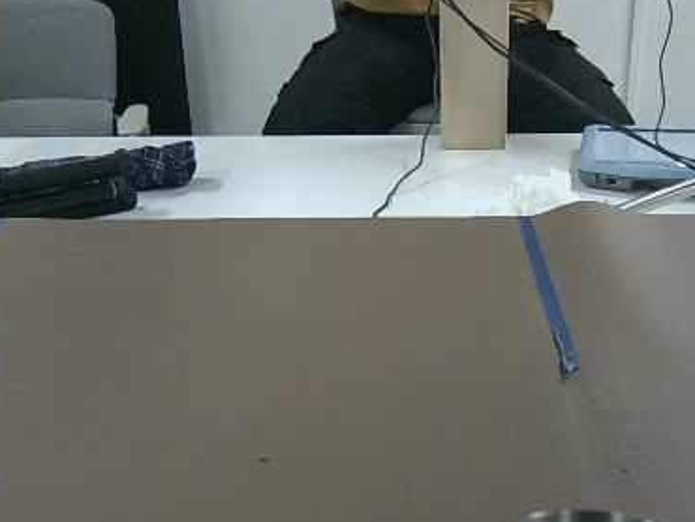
How far off is pixel (682,72) from whoever took this picture? 245.9 cm
Which one is more in the foreground, pixel (673,32) or pixel (271,492)? pixel (271,492)
Let me check the distance from pixel (4,417) to pixel (271,492). 14.9 cm
How far away does pixel (4,417) sit from the point where this was shot? 42.8 cm
What is the distance between pixel (481,504) and pixel (489,382), measured point to point? 9.9 cm
Report the depth value at pixel (481,504). 34.3 cm
Could you figure out which of pixel (540,209) and pixel (489,382) is farther away? pixel (540,209)
